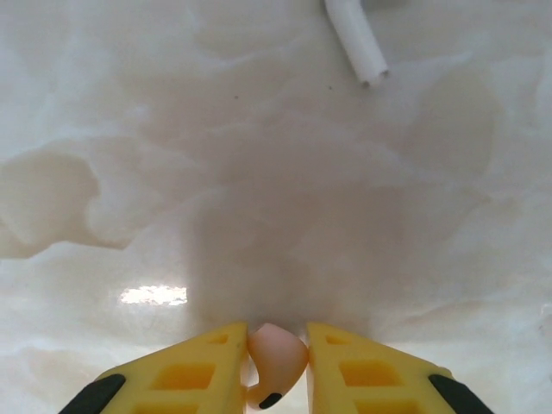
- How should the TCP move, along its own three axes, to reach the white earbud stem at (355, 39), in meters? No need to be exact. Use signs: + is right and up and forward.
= [0.02, 0.07, 0.01]
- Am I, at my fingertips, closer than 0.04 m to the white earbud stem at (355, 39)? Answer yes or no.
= No.
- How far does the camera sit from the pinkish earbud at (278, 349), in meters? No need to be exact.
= 0.09
